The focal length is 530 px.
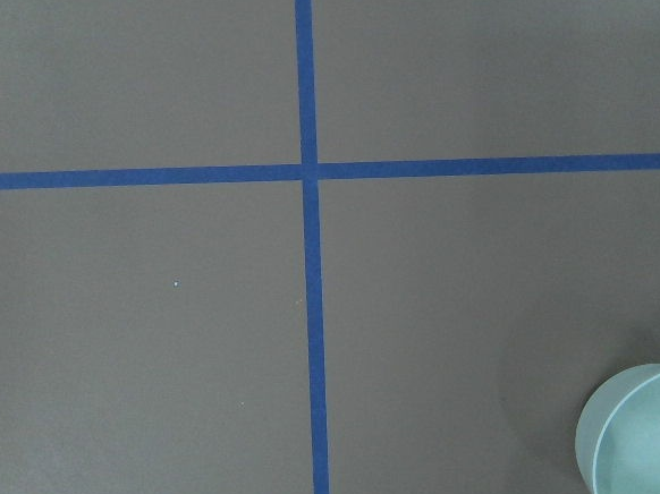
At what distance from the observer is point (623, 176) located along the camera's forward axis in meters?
0.336

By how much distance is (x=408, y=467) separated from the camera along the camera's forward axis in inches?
13.31

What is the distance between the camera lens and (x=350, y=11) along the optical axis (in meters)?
0.328

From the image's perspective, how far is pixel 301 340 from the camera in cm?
33.4

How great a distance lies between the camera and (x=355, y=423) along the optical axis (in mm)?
336

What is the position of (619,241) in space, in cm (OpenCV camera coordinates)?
(18.5, -0.3, 33.7)

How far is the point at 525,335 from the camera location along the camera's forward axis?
337mm

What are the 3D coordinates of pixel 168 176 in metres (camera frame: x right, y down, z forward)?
(-0.101, -0.044, 0.329)

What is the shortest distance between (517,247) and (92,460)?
0.304 metres

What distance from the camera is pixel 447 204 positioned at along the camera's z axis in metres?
0.333

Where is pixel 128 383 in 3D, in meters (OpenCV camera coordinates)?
(-0.128, 0.087, 0.332)

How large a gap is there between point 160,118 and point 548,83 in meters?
0.243

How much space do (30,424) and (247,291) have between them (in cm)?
16.3

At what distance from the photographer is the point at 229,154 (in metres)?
0.329

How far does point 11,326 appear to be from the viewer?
0.329m

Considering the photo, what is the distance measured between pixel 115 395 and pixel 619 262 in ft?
1.093

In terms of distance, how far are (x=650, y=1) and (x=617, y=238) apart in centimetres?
15.0

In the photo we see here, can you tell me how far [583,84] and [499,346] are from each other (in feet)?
0.569
